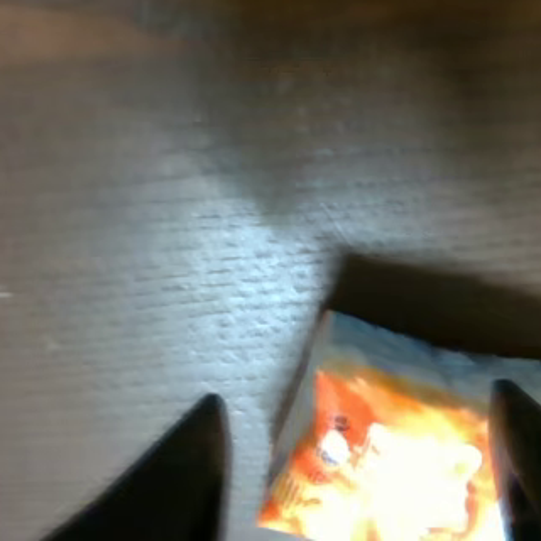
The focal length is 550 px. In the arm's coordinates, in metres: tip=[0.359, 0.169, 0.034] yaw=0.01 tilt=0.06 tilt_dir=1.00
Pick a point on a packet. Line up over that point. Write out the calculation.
Packet: at (381, 464)
Where the gripper would land: (341, 355)
Error right in the picture ~ 0.009 m
Error up in the picture ~ -0.025 m
Picture right, in the arm's axes = (cos(yaw), sin(yaw)) = (cos(0.01), sin(0.01)) = (1.000, 0.010)
Picture up, in the arm's axes = (-sin(yaw), cos(yaw)) = (-0.010, 1.000)
Move = error right * picture right + error up * picture up = 0.009 * (1.000, 0.010) + (-0.025) * (-0.010, 1.000) = (0.009, -0.025) m
Goal = tip + move = (0.359, 0.169) + (0.009, -0.025) = (0.368, 0.144) m
Length of the move = sqrt(0.009**2 + (-0.025)**2) = 0.027 m
Lined up already (within 0.02 m)? 0.027 >= 0.02, so no
